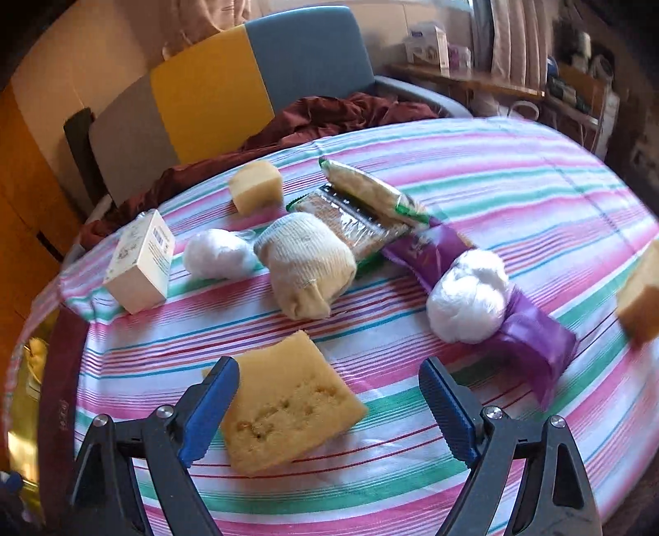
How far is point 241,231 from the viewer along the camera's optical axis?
24.2 centimetres

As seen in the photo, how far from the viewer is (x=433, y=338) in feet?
0.470

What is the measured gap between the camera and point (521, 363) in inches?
4.05

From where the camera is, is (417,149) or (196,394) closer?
(196,394)

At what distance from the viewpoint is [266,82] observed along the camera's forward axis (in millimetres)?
598

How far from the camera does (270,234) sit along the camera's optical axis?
173mm

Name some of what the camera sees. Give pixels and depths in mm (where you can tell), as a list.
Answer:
- striped tablecloth (536, 186)
- yellow sponge (284, 404): 107 mm
- white box (140, 264): 175 mm
- armchair (231, 78)

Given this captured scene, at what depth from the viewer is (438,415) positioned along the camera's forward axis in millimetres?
85

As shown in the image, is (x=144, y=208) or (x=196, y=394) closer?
(x=196, y=394)

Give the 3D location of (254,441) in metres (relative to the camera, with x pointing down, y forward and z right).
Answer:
(0.070, 0.098, -0.034)

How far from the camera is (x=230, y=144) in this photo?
28.33 inches

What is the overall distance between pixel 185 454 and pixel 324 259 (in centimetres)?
12.1

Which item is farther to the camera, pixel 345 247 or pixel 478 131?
pixel 478 131

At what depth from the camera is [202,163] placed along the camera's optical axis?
14.23 inches

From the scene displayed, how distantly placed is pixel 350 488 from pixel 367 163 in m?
0.308

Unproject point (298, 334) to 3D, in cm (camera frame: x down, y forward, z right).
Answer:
(2.3, 12.7, -1.5)

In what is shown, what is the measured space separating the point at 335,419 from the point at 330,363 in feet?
0.155

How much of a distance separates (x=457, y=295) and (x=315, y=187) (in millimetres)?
200
